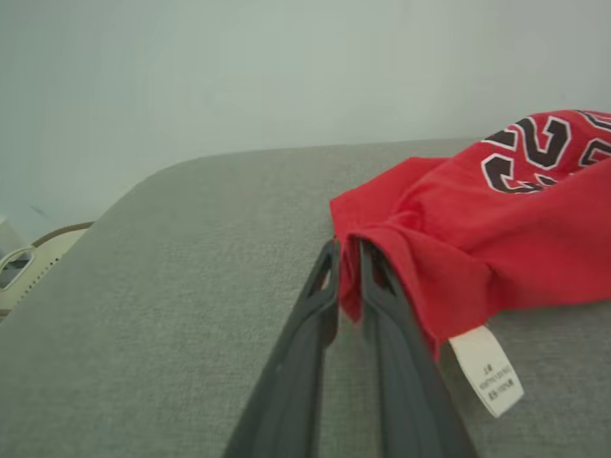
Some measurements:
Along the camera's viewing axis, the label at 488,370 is 0.12 metres out.
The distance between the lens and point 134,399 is 0.17 metres.
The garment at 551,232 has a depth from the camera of 0.14 metres.
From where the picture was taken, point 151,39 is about 0.52 metres away.
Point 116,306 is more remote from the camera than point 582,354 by 0.09 metres.
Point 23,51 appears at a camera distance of 0.55 metres.
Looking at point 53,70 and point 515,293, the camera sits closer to point 515,293.
